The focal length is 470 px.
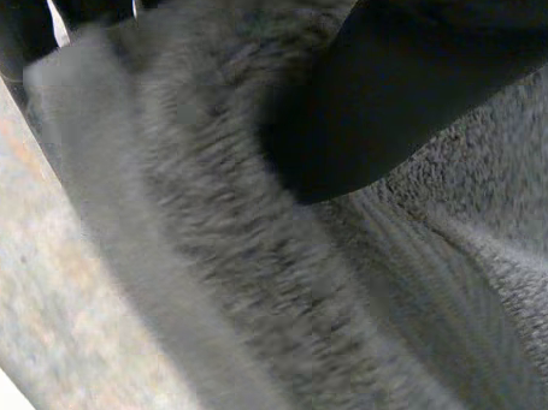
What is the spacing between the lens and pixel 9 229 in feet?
2.187

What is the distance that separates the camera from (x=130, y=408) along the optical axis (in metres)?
0.696

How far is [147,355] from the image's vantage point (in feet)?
2.308

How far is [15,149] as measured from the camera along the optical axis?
0.667 meters

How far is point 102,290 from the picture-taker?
69.3cm

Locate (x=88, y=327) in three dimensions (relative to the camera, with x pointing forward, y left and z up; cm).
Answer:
(68.8, 28.1, -18.6)

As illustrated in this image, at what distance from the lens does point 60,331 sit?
68.0 centimetres

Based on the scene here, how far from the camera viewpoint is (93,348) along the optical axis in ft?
2.260

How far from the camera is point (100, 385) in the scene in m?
0.689

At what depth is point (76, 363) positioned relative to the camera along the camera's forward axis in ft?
2.244

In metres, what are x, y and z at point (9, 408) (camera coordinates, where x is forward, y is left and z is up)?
(0.660, 0.395, -0.304)
